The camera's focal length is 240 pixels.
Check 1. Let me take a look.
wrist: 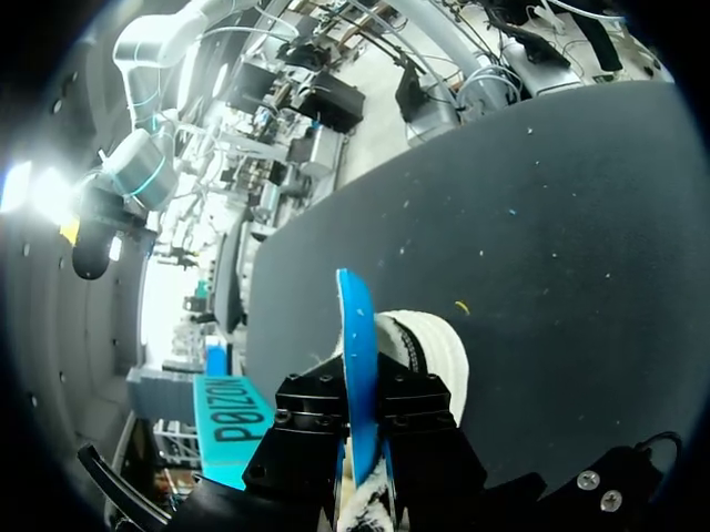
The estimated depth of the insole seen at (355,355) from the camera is 8.7cm.
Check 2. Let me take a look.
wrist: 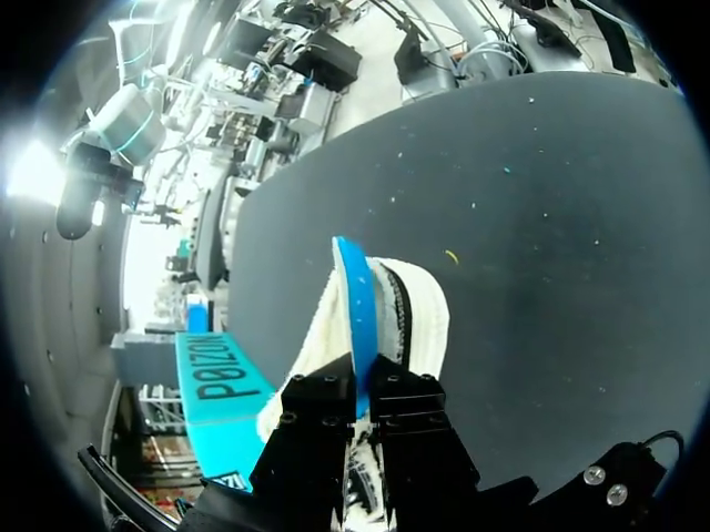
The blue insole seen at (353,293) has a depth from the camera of 9.9cm.
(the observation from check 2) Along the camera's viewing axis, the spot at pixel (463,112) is 14.3cm out.
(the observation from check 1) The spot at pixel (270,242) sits 53.0cm from the camera.
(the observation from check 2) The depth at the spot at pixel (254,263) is 42.6cm.
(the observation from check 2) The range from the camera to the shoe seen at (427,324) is 11.7cm.
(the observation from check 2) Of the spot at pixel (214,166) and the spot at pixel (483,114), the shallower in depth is the spot at pixel (483,114).
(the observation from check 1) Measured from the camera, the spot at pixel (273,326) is 41.5cm away.
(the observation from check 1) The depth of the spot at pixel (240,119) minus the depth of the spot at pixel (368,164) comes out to 79.7cm.
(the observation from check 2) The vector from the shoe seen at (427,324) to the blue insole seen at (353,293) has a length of 4.6cm.
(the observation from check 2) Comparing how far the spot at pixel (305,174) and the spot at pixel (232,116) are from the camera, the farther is the spot at pixel (232,116).
